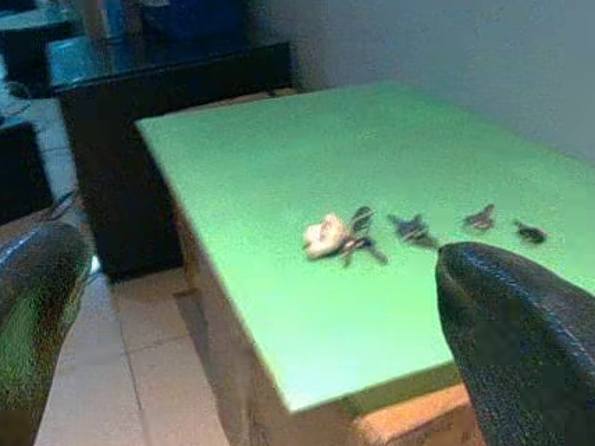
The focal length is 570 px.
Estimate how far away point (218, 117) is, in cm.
87.3
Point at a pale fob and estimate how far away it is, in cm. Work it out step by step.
Position in the image: (324, 238)
Endpoints: (305, 250), (345, 224)
Size in the image = √((345 - 305)² + (250 - 224)²) = 48 px
Real size ≈ 4.4 cm
Distance from the camera = focal length × real size / size in the image = 570 × 4.4 / 48 = 52.2 cm
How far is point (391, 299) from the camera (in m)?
0.470
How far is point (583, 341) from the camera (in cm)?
6.8
